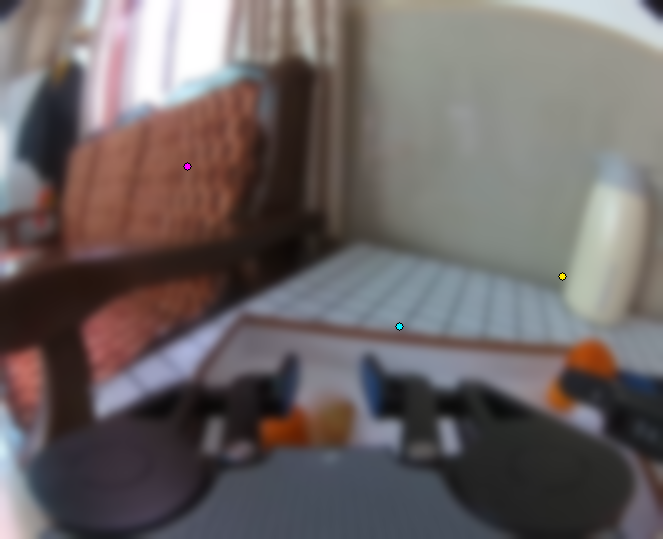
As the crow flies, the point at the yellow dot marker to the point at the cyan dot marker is 39 centimeters.
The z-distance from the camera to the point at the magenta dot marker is 60 centimeters.
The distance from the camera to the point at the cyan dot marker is 36 centimeters.
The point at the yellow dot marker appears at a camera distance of 48 centimeters.
